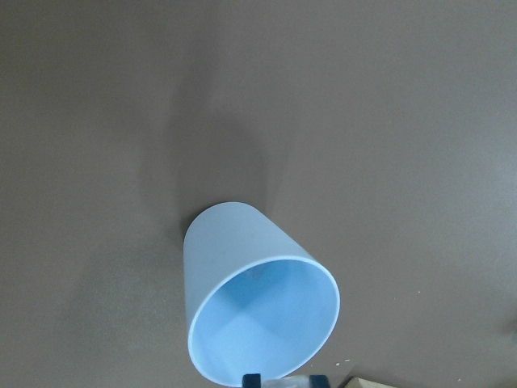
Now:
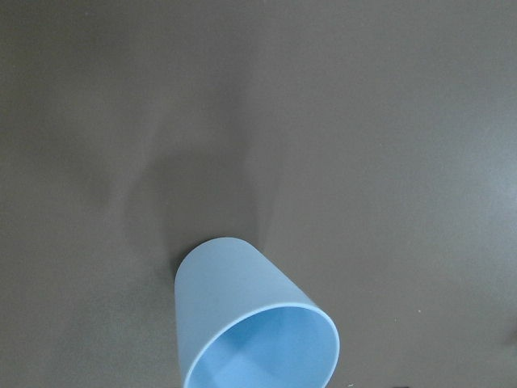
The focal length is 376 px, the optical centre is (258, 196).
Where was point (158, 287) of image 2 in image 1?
[167, 246]
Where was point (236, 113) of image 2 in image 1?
[251, 79]
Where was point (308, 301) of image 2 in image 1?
[312, 259]
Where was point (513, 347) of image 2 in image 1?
[509, 337]
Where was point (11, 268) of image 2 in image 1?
[30, 216]
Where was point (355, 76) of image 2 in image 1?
[369, 50]
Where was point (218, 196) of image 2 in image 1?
[229, 161]
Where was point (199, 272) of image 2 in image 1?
[208, 229]
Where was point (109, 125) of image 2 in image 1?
[129, 82]
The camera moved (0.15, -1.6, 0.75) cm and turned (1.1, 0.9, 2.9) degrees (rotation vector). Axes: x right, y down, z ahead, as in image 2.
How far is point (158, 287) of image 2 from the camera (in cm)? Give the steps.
Match in image 1: (167, 246)
Lens distortion: small
Corrected for the turn = (167, 246) rotated by (-1.1, -0.9, -2.9) degrees = (163, 258)
Parallax in y = 258 - 287 = -29 px
Pixels from centre = 258 - 196 = 62 px
Depth = (focal length * move down - pixels from centre * move ahead) / parallax = (376 * (-1.6) - 62 * 0.75) / (-29) = (-601.6 - 46.5) / (-29) = -648.1 / (-29) = 22.3 cm
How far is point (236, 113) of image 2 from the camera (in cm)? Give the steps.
Match in image 1: (251, 79)
Lens distortion: small
Corrected for the turn = (251, 79) rotated by (-1.1, -0.9, -2.9) degrees = (239, 87)
Parallax in y = 87 - 113 = -26 px
Pixels from centre = 87 - 196 = -109 px
Depth = (focal length * move down - pixels from centre * move ahead) / parallax = (376 * (-1.6) - (-109) * 0.75) / (-26) = (-601.6 - (-81.75)) / (-26) = -519.85 / (-26) = 20.0 cm
